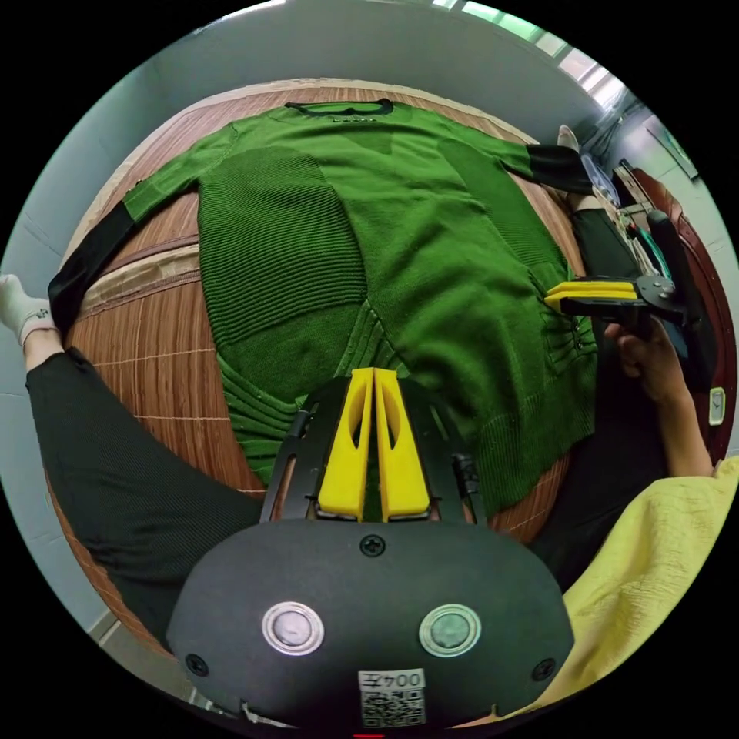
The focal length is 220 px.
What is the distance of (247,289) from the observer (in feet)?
0.54

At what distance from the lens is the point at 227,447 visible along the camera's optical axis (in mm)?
164

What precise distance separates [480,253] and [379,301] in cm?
14.1

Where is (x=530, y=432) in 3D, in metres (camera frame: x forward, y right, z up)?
(0.205, 0.180, -0.063)

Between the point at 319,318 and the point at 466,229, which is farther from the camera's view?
the point at 466,229

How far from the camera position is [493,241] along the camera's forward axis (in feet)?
0.71

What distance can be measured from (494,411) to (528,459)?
0.294ft

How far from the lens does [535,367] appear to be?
204 mm

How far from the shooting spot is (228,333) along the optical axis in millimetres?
161

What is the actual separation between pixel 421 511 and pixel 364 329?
0.480 ft

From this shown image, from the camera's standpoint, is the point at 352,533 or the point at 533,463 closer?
the point at 352,533

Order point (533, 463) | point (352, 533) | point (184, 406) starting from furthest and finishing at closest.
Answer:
point (533, 463) → point (184, 406) → point (352, 533)

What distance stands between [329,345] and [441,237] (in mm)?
170

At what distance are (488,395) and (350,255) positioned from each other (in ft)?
0.61

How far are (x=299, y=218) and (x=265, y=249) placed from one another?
0.05 m

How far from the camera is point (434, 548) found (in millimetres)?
44

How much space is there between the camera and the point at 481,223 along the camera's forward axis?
0.22 meters

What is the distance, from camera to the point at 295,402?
0.17m

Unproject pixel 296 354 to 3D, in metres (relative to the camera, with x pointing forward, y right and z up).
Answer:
(0.172, -0.063, 0.019)

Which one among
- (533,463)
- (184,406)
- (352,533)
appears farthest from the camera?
(533,463)

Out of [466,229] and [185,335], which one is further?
[466,229]

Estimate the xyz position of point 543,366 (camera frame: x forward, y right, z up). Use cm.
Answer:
(20.7, 20.0, 1.3)

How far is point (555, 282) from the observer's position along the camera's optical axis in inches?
9.04
